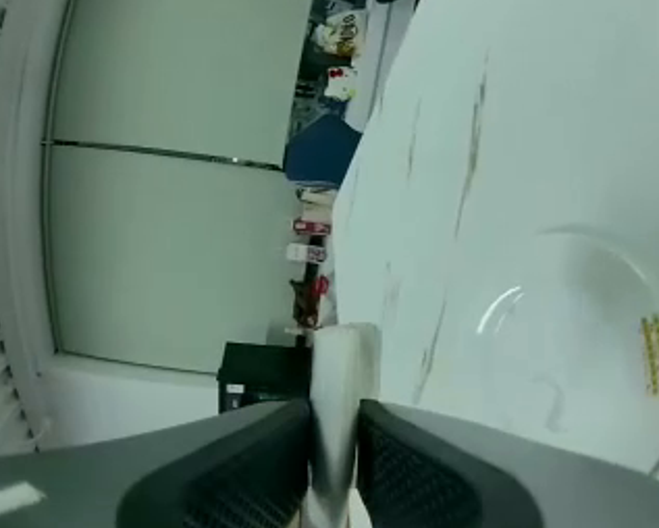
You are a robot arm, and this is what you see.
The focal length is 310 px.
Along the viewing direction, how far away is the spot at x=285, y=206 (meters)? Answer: 2.482 meters
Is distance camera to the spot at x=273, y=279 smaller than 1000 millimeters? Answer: no
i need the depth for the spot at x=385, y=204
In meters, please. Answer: 0.450 meters
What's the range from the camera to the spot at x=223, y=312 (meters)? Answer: 2.653 meters
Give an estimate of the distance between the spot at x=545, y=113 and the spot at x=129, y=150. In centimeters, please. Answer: 269.1 centimeters
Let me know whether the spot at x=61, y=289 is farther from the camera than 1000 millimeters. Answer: yes
